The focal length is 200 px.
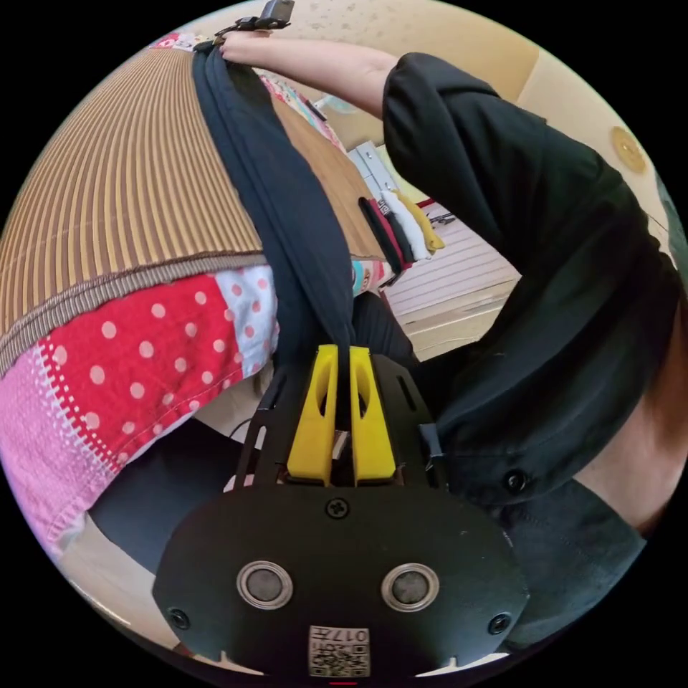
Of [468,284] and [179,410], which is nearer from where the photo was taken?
[179,410]

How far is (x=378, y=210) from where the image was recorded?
2.865 feet

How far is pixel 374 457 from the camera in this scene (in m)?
0.066

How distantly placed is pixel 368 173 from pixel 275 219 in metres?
2.629

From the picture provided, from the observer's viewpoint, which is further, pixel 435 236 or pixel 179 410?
pixel 435 236

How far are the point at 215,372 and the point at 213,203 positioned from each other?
16.3 cm

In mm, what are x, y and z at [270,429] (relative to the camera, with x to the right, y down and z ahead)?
(-30, 30, 73)

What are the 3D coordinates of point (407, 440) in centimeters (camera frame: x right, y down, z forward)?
(2.3, 3.3, 7.1)

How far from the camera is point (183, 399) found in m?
0.119

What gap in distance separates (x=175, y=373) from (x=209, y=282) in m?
0.075

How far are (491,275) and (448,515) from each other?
10.525ft

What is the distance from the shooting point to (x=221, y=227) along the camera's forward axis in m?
0.145

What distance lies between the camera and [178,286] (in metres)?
0.110

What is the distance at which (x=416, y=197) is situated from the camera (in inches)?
77.67

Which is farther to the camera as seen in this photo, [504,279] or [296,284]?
[504,279]

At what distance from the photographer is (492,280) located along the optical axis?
91.25 inches

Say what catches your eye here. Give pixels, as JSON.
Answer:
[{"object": "bamboo mat", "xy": [121, 193]}, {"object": "black pants", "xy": [285, 213]}]

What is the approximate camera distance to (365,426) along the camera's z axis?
76mm
